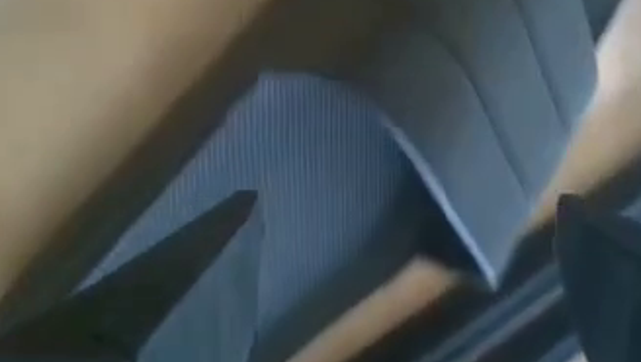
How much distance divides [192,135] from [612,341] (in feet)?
0.375

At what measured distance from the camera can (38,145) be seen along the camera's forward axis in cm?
16.2

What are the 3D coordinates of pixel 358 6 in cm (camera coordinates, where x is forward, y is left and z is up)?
(15.7, -1.0, 4.4)

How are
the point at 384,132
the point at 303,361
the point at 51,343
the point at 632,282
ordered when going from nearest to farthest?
the point at 51,343 < the point at 632,282 < the point at 384,132 < the point at 303,361

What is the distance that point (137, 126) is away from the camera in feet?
0.560

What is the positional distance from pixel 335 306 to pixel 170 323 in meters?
0.156

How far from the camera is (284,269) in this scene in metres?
0.198

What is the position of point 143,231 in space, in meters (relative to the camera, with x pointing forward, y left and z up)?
(0.170, 0.046, -0.013)

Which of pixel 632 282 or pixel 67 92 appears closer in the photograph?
pixel 632 282

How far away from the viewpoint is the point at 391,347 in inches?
10.24

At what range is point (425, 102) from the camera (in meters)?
0.155

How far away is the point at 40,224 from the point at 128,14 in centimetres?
6.0

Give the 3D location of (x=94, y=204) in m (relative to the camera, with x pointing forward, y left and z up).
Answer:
(0.175, 0.061, -0.006)

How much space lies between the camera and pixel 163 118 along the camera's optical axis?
0.173 metres

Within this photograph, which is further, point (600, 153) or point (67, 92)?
point (600, 153)

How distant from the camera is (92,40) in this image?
0.510 ft

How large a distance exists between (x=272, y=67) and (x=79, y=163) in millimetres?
56

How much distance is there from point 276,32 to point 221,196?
47 mm

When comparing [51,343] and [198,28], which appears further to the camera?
[198,28]

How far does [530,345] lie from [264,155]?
17.5 cm

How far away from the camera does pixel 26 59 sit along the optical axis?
0.151m

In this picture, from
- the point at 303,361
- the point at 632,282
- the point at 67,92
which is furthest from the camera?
the point at 303,361

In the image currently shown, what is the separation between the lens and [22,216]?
0.168 m
